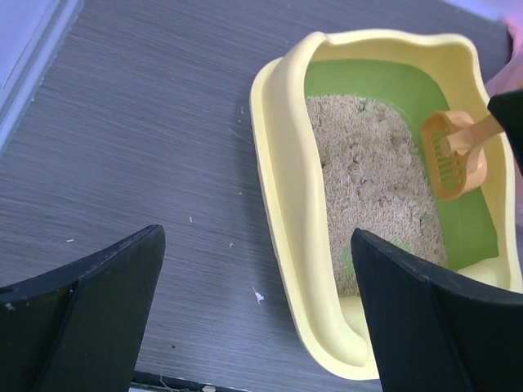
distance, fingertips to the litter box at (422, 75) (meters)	0.395
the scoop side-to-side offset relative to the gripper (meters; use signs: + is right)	0.183
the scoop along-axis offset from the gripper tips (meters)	0.151
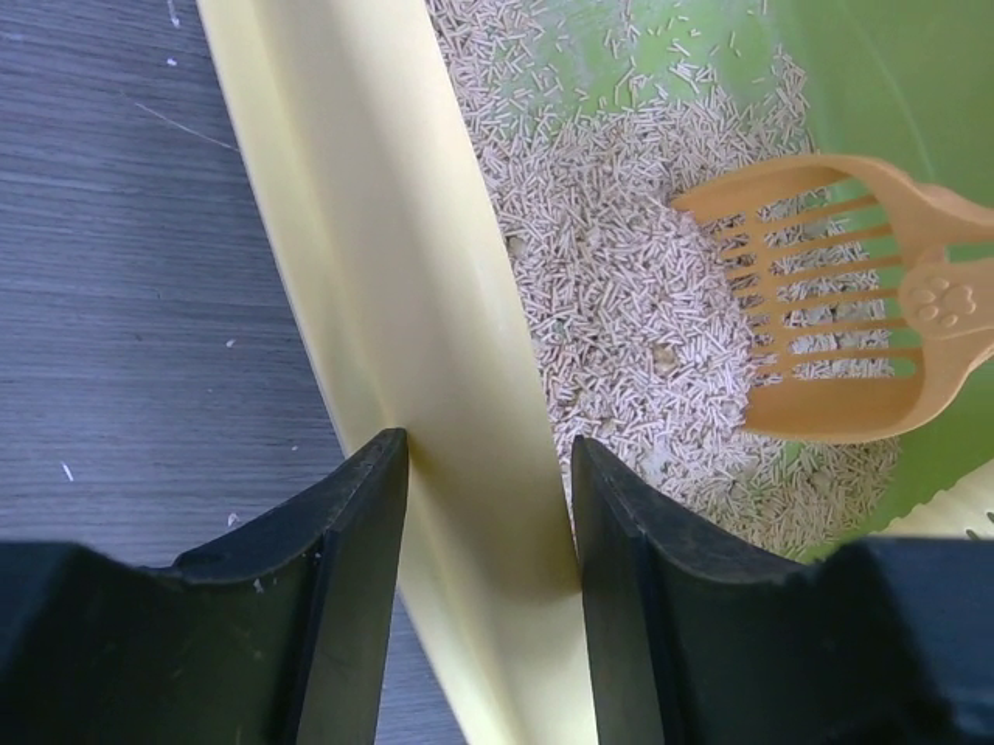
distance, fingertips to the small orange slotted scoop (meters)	0.125
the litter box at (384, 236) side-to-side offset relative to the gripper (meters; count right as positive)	-0.017
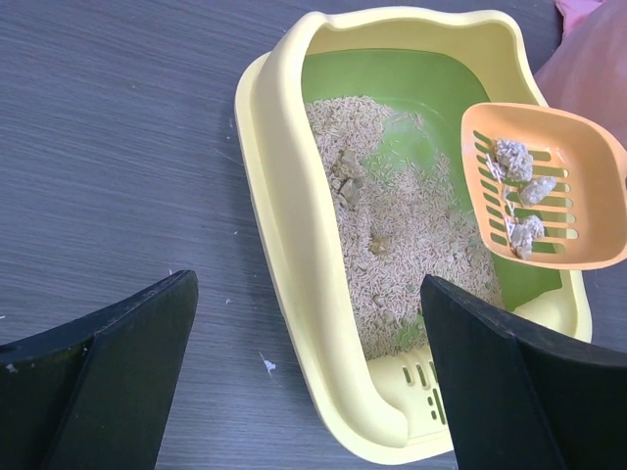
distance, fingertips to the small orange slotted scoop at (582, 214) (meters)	0.199
